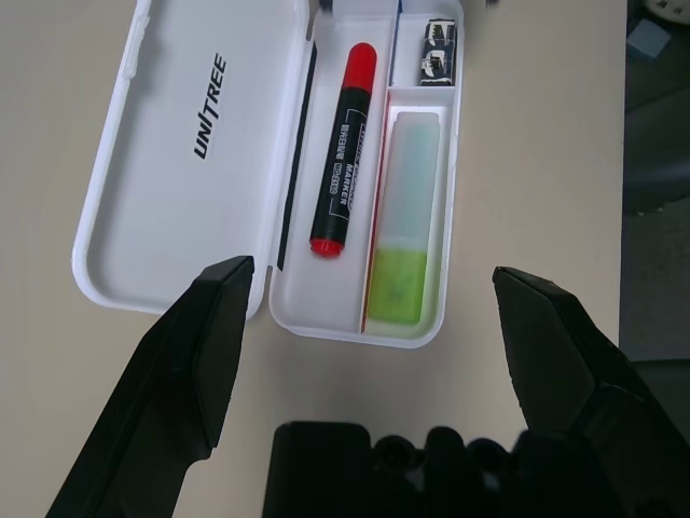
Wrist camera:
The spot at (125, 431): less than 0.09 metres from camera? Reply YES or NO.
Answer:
YES
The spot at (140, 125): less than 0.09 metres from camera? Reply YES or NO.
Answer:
NO
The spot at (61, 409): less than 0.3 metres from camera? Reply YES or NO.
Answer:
YES
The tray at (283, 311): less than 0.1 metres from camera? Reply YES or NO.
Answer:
NO
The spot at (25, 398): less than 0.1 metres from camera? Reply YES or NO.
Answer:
NO
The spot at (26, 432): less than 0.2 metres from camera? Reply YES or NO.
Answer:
NO
